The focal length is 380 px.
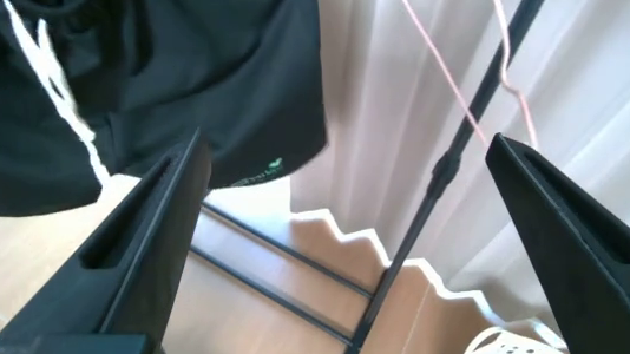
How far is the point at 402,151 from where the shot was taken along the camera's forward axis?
1017 mm

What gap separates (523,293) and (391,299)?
407mm

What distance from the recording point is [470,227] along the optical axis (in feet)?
3.460

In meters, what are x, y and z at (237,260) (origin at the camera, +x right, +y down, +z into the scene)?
(-0.270, 0.291, 1.332)

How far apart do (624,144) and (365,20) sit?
0.539 metres

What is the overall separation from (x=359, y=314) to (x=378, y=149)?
1.854ft

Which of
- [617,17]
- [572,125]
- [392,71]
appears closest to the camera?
[617,17]

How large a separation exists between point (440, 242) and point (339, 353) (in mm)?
470

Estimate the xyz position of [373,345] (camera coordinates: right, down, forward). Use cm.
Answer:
(18.3, 53.0, 120.0)

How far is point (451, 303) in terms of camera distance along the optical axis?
1296mm

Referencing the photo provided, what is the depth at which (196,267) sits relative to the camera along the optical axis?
4.287ft

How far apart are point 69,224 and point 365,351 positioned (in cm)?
111.2

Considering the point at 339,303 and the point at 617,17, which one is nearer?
the point at 617,17

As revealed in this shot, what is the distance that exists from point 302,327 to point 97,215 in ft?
2.768

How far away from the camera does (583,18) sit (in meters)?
0.559

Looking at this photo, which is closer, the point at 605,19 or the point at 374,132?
the point at 605,19

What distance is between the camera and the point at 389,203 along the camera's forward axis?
3.984ft

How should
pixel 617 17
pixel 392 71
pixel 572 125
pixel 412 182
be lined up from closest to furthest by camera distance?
pixel 617 17, pixel 572 125, pixel 392 71, pixel 412 182

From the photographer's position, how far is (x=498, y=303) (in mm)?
1225

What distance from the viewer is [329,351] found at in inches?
46.40

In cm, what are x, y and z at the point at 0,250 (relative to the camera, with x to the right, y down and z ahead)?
(-105.6, 24.7, 127.5)

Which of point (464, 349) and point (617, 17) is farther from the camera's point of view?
point (464, 349)

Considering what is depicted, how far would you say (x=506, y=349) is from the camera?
3.201ft
